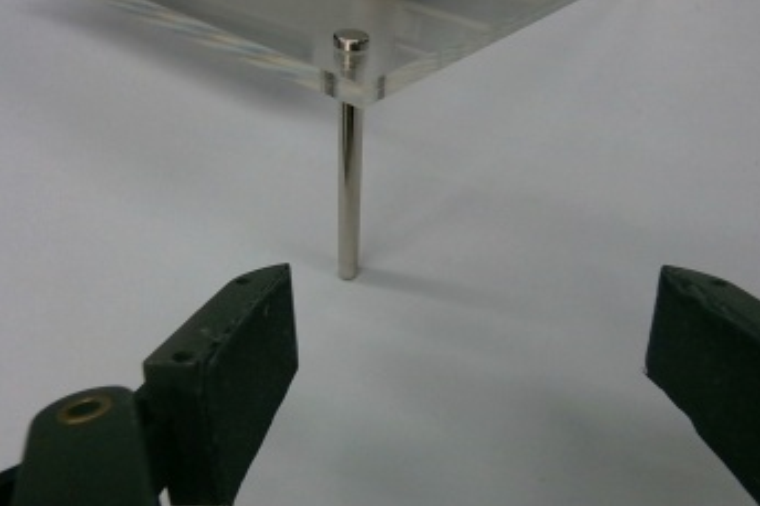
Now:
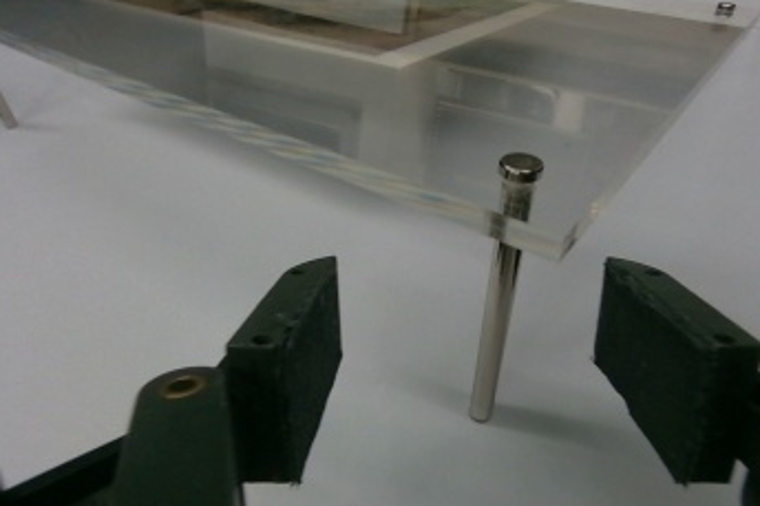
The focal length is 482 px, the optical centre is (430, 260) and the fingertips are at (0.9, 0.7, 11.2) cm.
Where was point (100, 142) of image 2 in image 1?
[12, 35]
